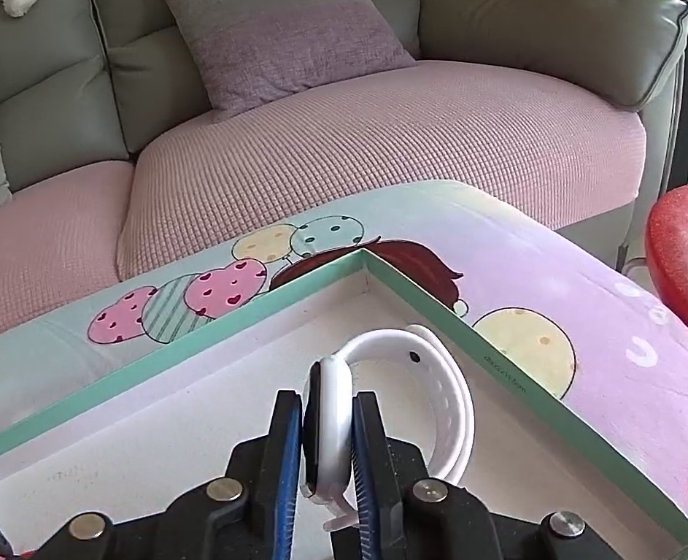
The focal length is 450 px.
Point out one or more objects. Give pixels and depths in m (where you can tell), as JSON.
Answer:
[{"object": "white strap", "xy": [429, 399]}, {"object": "white watch", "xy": [335, 428], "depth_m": 0.103}]

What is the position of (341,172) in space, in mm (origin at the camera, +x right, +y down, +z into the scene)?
(-3, -113, 464)

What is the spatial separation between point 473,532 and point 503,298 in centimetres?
19.9

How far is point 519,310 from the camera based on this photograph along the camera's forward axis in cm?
23.9

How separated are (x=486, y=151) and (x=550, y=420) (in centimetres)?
40.0

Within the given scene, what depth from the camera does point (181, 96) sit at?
792 mm

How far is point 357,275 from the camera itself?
26.5 cm

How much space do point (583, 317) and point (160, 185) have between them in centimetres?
49.6

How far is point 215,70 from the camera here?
2.299 ft

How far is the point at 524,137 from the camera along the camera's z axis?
0.52m

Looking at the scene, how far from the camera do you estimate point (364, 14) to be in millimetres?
776

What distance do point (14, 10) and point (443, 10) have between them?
971mm

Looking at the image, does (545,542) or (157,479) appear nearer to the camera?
(545,542)

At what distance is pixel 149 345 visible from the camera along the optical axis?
0.906 feet

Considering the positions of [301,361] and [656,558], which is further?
[301,361]

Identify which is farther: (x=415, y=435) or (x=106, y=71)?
(x=106, y=71)

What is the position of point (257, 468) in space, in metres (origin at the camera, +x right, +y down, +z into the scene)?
(-0.018, 0.039, 0.086)

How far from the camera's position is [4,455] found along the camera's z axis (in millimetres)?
189
